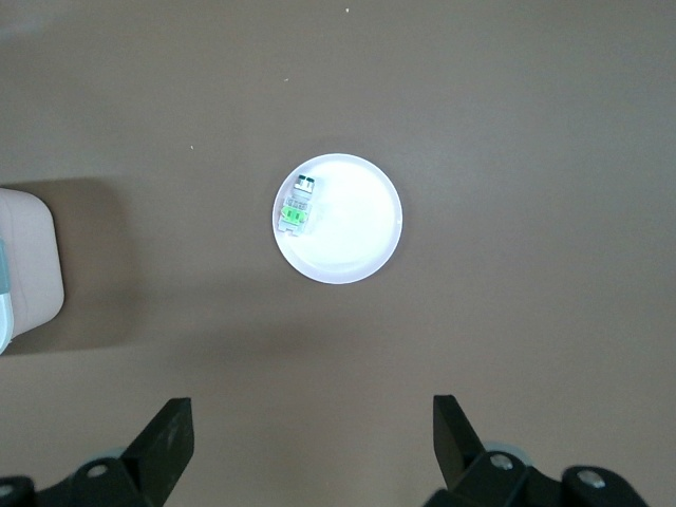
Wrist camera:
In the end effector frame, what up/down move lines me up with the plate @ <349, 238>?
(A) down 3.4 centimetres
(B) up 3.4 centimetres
B

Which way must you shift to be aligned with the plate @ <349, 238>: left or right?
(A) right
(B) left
A

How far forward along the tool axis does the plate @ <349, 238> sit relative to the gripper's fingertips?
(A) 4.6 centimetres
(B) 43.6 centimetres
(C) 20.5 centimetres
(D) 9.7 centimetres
B

